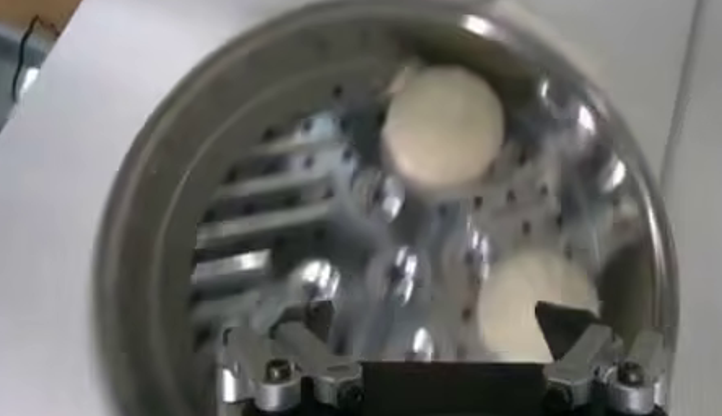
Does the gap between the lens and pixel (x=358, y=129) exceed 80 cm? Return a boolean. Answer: False
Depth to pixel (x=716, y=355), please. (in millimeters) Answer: Estimated at 477 mm.
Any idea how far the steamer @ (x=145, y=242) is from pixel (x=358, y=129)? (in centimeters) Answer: The distance is about 14.4 cm.
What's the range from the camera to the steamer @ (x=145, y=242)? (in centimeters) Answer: I'd say 30.4 cm.
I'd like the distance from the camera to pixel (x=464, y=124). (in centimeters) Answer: It's about 32.6 cm away.
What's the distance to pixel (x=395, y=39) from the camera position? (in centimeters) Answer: Depth: 33.6 cm.
